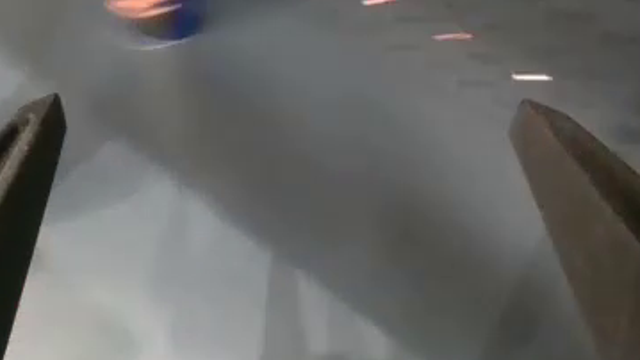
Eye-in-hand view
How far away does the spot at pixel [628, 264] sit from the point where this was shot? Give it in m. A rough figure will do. It's roughly 0.09 meters from the lens.
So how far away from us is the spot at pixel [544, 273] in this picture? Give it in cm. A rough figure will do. Roughly 34 centimeters.
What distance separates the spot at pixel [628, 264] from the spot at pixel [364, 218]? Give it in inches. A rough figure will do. Looks like 10 inches.
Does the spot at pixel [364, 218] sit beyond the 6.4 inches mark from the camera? yes
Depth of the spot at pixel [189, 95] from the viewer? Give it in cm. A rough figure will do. Roughly 38 centimeters from the viewpoint.
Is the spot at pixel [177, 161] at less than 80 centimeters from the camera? yes
